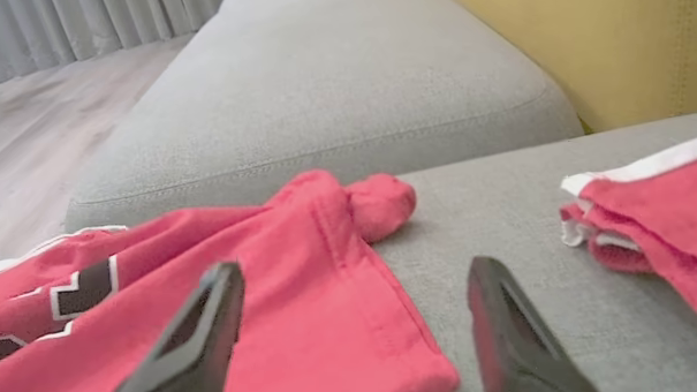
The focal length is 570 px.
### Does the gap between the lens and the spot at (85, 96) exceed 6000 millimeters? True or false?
false

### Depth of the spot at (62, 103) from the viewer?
257.8 centimeters

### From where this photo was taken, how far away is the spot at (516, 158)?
37.5 centimeters

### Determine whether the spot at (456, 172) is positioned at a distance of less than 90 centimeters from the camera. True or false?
true

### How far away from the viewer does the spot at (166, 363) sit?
8.2 centimeters

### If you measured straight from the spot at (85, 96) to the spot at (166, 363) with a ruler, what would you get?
282.6 centimeters

